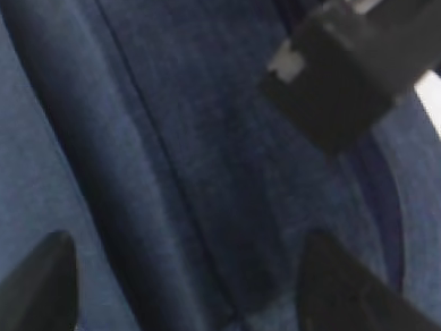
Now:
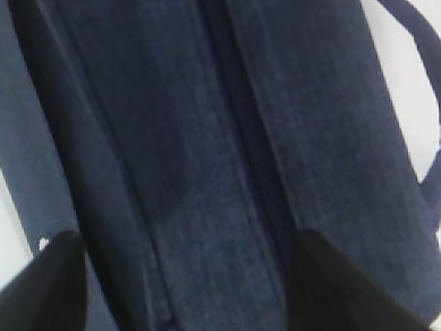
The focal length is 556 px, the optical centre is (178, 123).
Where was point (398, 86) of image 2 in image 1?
hidden
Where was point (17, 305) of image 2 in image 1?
on the gripper
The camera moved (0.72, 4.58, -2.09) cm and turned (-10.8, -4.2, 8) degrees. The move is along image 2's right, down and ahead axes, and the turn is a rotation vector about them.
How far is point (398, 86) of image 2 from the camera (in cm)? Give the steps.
Match in image 1: hidden, so can't triangulate
Estimated depth ≈ 40.0 cm
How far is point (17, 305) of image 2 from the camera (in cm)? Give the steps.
Match in image 1: it moves with the camera, so can't triangulate
Estimated depth ≈ 8.6 cm
